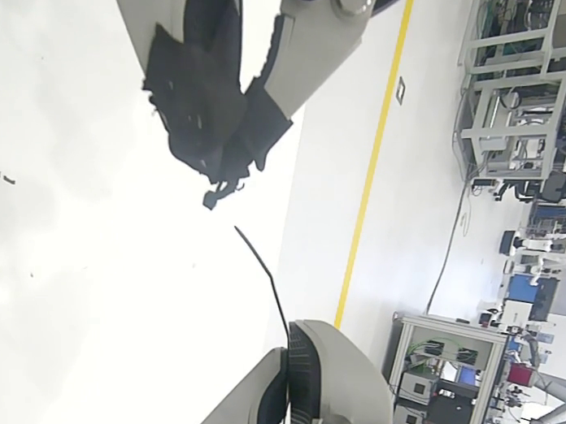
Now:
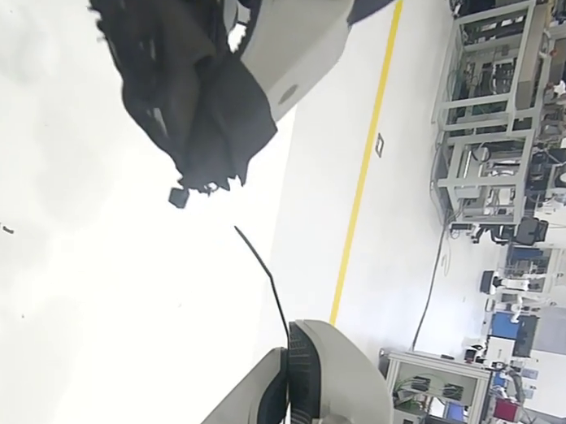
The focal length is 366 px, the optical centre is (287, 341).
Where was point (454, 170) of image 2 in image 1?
[480, 119]
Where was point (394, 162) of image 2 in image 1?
[414, 113]
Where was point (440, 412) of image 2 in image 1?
[452, 376]
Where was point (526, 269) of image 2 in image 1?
[550, 228]
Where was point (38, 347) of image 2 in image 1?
[50, 308]
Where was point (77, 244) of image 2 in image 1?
[84, 197]
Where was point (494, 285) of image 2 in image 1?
[514, 246]
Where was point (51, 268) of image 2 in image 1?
[58, 224]
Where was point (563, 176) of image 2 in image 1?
out of view
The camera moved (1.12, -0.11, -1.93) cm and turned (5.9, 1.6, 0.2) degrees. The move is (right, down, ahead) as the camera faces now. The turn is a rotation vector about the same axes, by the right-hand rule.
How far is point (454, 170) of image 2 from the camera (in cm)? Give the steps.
In image 1: (480, 119)
Lens distortion: small
Without the rotation = (480, 119) rotated by (-5.9, -1.6, -0.2) degrees = (457, 170)
Disparity in x = 457 − 454 = 3 px, too small to triangulate
Depth ≈ 364.5 cm
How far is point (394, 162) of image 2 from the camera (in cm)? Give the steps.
In image 1: (414, 113)
Lens distortion: small
Without the rotation = (414, 113) rotated by (-5.9, -1.6, -0.2) degrees = (395, 164)
Disparity in y = 164 − 162 = 2 px, too small to triangulate
Depth ≈ 274.3 cm
